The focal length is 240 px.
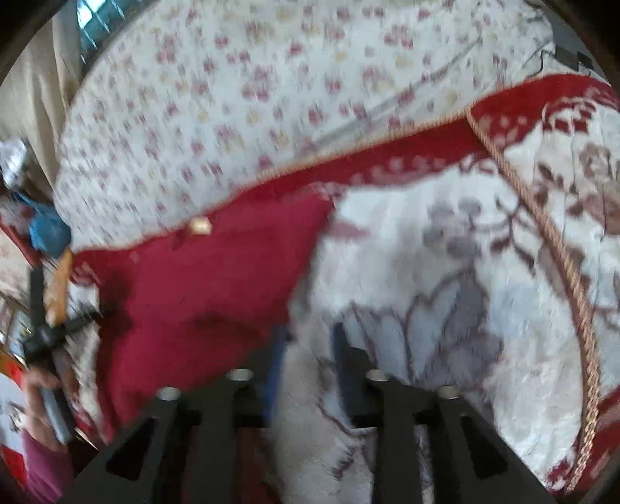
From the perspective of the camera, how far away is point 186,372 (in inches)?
7.40

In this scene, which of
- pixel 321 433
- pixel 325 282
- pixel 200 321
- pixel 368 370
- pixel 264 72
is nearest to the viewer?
pixel 368 370

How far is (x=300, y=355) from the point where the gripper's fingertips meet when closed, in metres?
0.043

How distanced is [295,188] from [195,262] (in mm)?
175

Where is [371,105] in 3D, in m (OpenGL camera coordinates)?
(0.098, 0.243, -0.289)

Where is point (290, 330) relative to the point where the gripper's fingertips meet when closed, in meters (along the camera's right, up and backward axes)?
(-0.013, -0.012, -0.049)

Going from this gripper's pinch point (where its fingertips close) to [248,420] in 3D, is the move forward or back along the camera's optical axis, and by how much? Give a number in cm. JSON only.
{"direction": "back", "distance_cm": 6.5}

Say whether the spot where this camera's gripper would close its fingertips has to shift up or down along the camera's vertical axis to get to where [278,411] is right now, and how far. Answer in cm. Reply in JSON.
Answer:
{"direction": "down", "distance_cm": 6.6}

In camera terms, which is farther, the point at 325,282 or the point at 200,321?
the point at 200,321

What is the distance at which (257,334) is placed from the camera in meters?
0.186

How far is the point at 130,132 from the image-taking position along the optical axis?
1.210 ft

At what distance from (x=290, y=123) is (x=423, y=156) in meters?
0.206

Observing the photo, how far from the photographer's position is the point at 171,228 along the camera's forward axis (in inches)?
18.55

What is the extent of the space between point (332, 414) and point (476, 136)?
0.367 metres

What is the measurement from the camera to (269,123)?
328mm

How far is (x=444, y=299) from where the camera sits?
5.71 inches

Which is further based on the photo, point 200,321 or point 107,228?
point 107,228

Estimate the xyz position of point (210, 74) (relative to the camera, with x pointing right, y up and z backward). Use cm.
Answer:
(-17.1, 34.7, -29.8)

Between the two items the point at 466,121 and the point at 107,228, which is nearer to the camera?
the point at 466,121

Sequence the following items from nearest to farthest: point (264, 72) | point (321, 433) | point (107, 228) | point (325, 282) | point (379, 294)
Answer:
point (321, 433)
point (379, 294)
point (325, 282)
point (264, 72)
point (107, 228)

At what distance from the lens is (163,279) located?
0.989ft

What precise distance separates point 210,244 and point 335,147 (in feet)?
0.780

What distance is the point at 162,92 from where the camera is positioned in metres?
0.311

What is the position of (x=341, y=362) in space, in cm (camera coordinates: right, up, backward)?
(1.4, -3.8, -9.0)

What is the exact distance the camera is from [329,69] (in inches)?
10.86

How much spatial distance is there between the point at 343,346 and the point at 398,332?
0.224ft

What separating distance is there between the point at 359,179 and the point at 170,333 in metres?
0.288
